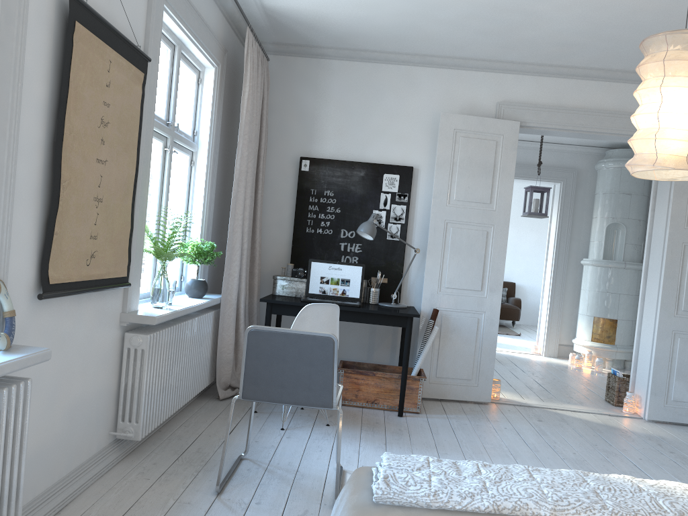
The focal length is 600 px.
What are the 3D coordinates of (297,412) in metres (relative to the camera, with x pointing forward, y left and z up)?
(4.18, 0.32, -1.01)

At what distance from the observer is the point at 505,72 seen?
492cm

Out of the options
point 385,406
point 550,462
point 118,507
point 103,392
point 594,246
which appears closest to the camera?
point 118,507

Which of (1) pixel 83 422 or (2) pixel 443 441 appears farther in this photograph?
(2) pixel 443 441

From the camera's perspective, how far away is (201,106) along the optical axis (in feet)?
13.7

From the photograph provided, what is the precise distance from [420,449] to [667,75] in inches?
95.2

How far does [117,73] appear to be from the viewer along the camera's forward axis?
8.51 ft

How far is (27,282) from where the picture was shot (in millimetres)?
2147

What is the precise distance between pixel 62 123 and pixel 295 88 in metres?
3.06

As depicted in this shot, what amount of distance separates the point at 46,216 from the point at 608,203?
269 inches

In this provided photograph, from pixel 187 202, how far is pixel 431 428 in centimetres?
231

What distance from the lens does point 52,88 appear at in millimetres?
2189

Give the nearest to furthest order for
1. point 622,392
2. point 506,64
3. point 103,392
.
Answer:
point 103,392
point 506,64
point 622,392

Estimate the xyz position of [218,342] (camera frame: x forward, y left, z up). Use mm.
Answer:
(4224, 888, -525)

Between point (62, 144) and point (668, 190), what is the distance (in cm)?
461

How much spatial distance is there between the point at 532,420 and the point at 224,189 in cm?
300

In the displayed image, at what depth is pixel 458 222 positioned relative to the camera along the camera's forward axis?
4854 mm

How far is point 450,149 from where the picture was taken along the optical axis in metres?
4.82

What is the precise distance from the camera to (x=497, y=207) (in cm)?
488

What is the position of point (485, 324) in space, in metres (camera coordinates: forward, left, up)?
(4.91, -1.17, -0.46)

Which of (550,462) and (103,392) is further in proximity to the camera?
(550,462)

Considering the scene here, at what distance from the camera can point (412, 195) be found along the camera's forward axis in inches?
197

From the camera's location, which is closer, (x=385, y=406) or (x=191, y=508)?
(x=191, y=508)
